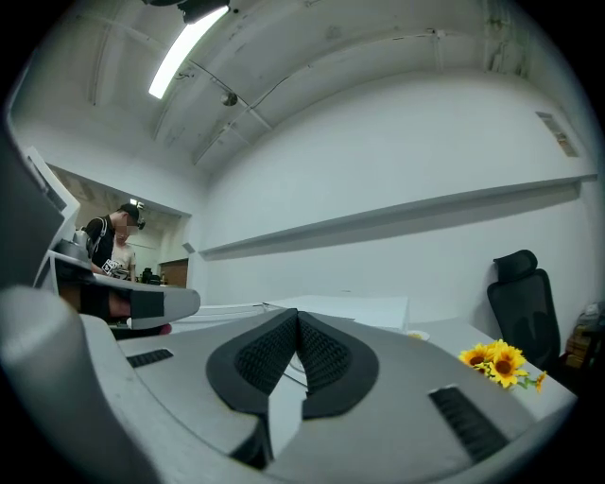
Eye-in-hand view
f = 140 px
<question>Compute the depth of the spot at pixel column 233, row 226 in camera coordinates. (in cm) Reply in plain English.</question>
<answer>Measured from the camera, the spot at pixel column 233, row 226 is 164.0 cm away.</answer>
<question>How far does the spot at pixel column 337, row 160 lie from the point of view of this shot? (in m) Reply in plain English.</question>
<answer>Along the camera's viewing axis, the spot at pixel column 337, row 160 is 1.021 m out.</answer>
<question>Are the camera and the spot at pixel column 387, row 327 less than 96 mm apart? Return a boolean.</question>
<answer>False</answer>
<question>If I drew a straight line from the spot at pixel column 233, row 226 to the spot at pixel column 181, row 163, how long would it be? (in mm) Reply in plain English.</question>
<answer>The vector from the spot at pixel column 233, row 226 to the spot at pixel column 181, row 163 has a length of 1946 mm.</answer>
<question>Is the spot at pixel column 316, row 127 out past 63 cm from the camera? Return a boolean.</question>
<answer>True</answer>
